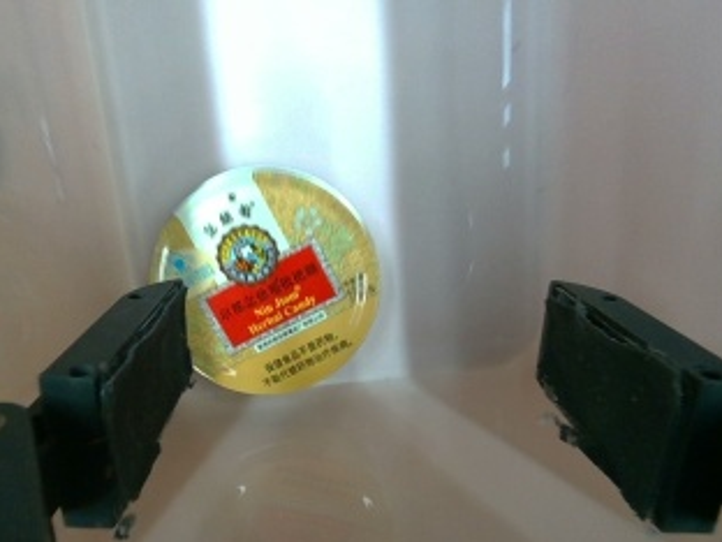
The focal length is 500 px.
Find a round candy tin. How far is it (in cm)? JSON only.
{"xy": [267, 248], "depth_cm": 14.6}
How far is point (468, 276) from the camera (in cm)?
17.5
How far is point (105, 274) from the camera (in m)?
0.171
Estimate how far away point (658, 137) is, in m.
0.165
